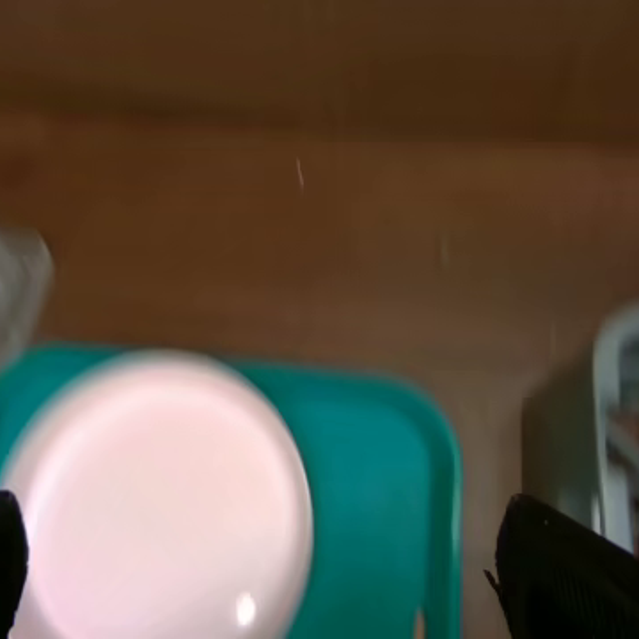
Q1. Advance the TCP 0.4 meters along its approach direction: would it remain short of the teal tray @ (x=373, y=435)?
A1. no

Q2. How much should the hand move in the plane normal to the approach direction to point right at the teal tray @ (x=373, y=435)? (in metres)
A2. Aligning the claw with the teal tray @ (x=373, y=435) in the tool frame takes 0.063 meters right and 0.125 meters down.

